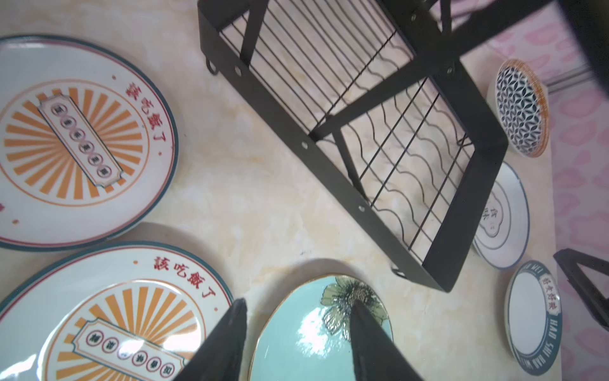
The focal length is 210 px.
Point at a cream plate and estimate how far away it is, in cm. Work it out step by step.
Position in the image: (89, 137)
Opposite edges: (88, 43), (88, 244)
Span in pixels = 244 − 43 = 201 px
True span ≈ 17.6 cm
Depth = focal length × true span ÷ span in pixels = 210 × 17.6 ÷ 201 = 18.4 cm
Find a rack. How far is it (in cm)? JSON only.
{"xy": [297, 50], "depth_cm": 29.2}
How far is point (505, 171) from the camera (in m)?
0.432
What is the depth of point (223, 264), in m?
0.241
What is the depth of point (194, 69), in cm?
24.8
